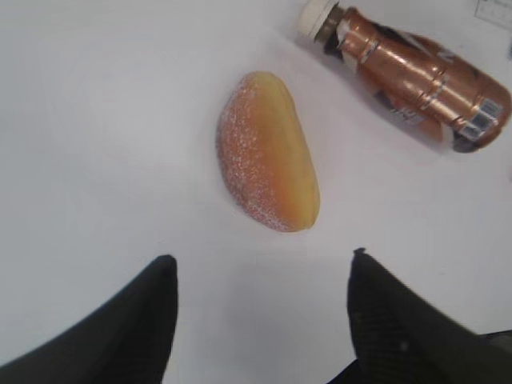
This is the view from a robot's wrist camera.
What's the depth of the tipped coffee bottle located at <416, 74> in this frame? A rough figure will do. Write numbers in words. twenty-seven centimetres
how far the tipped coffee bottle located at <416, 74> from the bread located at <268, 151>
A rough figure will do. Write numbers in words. twelve centimetres
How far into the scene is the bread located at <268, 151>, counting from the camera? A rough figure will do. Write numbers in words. twenty-five centimetres
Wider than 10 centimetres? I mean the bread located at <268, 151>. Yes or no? no
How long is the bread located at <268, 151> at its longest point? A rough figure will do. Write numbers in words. eleven centimetres
